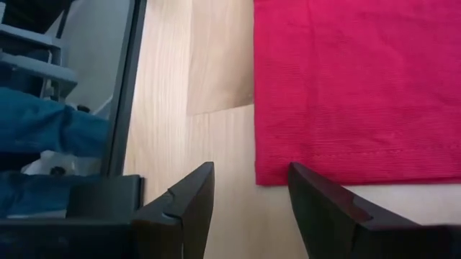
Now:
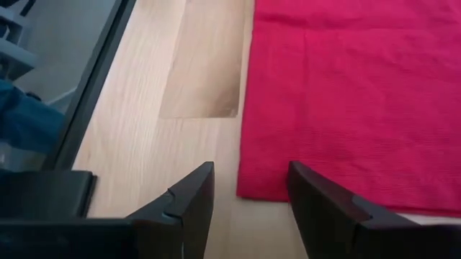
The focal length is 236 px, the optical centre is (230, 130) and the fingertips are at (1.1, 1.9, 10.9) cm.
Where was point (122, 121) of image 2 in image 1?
[155, 124]
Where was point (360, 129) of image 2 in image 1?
[377, 99]
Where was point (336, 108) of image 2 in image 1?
[349, 81]
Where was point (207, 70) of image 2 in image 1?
[224, 61]
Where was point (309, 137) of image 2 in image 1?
[322, 117]
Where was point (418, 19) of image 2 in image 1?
out of view
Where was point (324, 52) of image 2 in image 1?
[331, 22]
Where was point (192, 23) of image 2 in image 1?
[201, 16]
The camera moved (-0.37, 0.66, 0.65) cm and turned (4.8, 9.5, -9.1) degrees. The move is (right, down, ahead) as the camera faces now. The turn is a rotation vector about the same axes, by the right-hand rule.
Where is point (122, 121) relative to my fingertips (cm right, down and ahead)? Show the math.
Match in image 1: (155, 124)
Lens distortion: too large to triangulate
Depth by eye ≈ 14.0 cm
Right of the camera = (x - centre x) × depth / focal length = (122 - 230) × 14.0 / 236 = -6.4 cm
Down from the camera = (y - centre y) × depth / focal length = (121 - 130) × 14.0 / 236 = -0.5 cm
Offset = (right, down, depth) - fingertips = (-6.4, -0.5, 14.0) - (1.1, 1.9, 10.9) = (-7.5, -2.4, 3.1) cm
Between the fingers? no
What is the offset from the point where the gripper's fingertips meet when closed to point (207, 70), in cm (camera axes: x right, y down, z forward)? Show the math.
Match in image 1: (224, 61)
Lens distortion: too large to triangulate
Depth by eye ≈ 14.6 cm
Right of the camera = (x - centre x) × depth / focal length = (207 - 230) × 14.6 / 236 = -1.4 cm
Down from the camera = (y - centre y) × depth / focal length = (70 - 130) × 14.6 / 236 = -3.7 cm
Offset = (right, down, depth) - fingertips = (-1.4, -3.7, 14.6) - (1.1, 1.9, 10.9) = (-2.5, -5.6, 3.7) cm
Between the fingers? no
